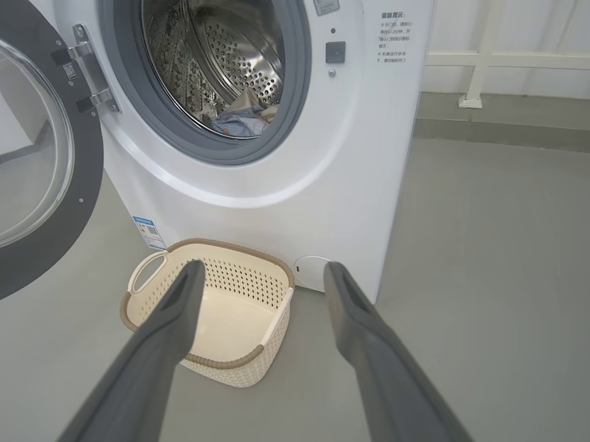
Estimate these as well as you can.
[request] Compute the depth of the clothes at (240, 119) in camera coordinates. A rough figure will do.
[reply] 622 millimeters
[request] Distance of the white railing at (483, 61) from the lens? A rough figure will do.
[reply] 1119 millimeters
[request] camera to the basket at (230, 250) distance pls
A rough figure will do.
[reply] 607 millimeters
